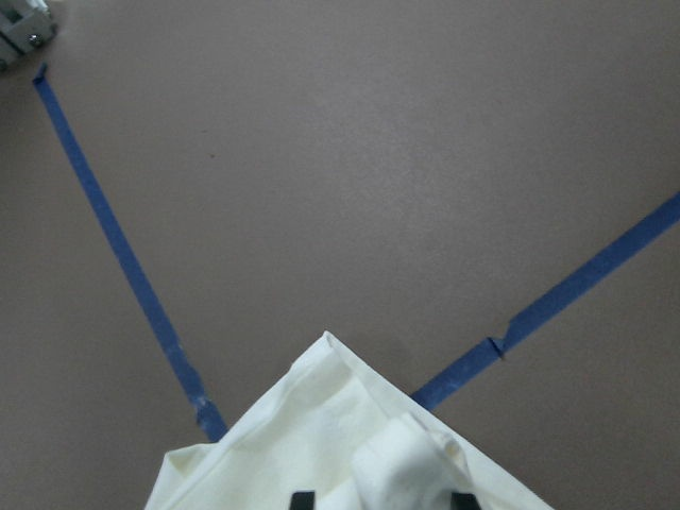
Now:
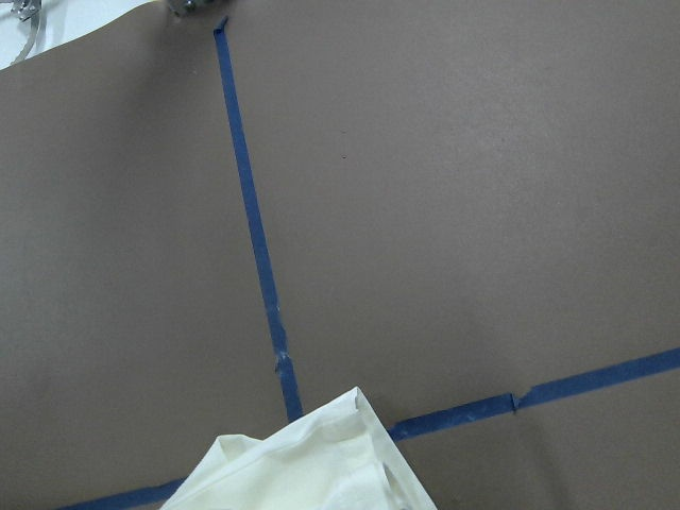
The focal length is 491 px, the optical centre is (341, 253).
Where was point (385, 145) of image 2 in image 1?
[254, 128]
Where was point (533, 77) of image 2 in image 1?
[387, 15]
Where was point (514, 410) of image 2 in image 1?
[501, 355]
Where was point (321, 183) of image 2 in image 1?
[194, 190]
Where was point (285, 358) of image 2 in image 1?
[205, 404]
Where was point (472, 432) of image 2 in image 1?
[463, 402]
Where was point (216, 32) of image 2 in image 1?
[36, 82]
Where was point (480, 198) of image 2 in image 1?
[376, 143]
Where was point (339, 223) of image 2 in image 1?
[227, 225]
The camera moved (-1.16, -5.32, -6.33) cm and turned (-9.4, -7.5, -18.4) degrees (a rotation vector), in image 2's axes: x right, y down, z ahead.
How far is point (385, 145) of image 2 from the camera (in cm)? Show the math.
Match in image 1: (254, 128)
Lens distortion: small
With the camera's turn undone = (254, 128) rotated by (9.4, 7.5, 18.4) degrees = (374, 28)
Shift in y = 28 - 145 = -117 px
Pixels from centre = 28 - 253 = -225 px
Depth = (focal length * move down - pixels from centre * move ahead) / shift = (491 * (-5.32) - (-225) * (-6.33)) / (-117) = (-2612.12 - 1424.25) / (-117) = -4036.37 / (-117) = 34.5 cm
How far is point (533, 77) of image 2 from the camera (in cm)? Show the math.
Match in image 1: (387, 15)
Lens distortion: small
With the camera's turn undone = (387, 15) rotated by (9.4, 7.5, 18.4) degrees = (558, -60)
Shift in y = -60 - 77 = -137 px
Pixels from centre = -60 - 253 = -313 px
Depth = (focal length * move down - pixels from centre * move ahead) / shift = (491 * (-5.32) - (-313) * (-6.33)) / (-137) = (-2612.12 - 1981.29) / (-137) = -4593.41 / (-137) = 33.5 cm
